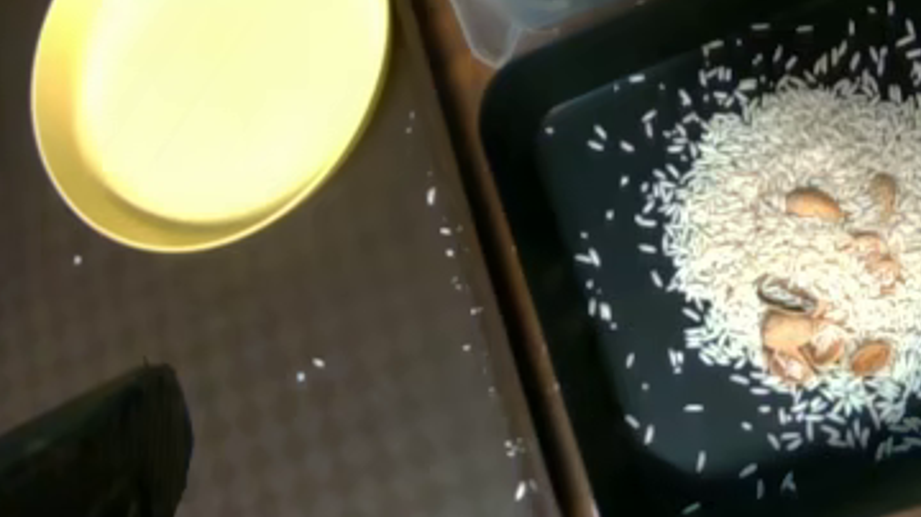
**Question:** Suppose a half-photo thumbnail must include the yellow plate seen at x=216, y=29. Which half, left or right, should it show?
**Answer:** left

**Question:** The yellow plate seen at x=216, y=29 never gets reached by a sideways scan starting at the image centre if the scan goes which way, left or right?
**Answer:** right

